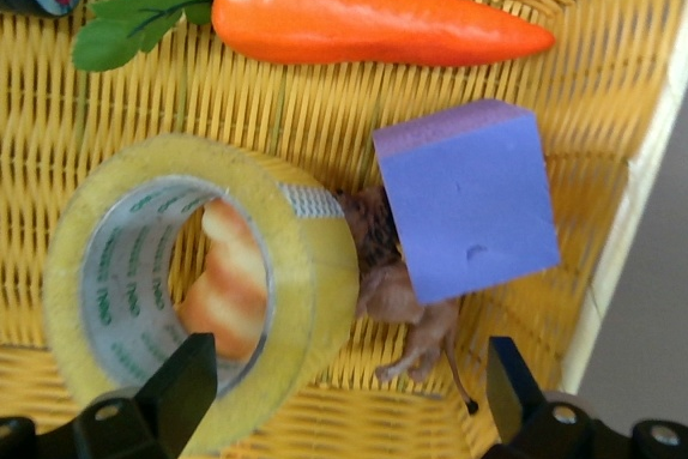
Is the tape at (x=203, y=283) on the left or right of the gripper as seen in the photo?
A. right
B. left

B. left

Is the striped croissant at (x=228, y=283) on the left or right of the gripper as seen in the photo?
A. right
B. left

B. left

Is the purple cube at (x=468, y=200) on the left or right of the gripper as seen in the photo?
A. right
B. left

A. right

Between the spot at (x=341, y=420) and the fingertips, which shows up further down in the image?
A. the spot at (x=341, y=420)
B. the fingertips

A. the spot at (x=341, y=420)

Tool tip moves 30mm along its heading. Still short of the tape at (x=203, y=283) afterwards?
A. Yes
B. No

A. Yes

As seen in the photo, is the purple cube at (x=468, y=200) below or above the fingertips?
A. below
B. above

B. above

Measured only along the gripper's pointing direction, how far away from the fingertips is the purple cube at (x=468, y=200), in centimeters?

1.4cm

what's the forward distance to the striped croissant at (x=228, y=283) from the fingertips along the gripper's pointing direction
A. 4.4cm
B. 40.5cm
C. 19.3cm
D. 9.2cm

A. 4.4cm

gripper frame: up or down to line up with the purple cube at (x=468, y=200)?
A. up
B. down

A. up

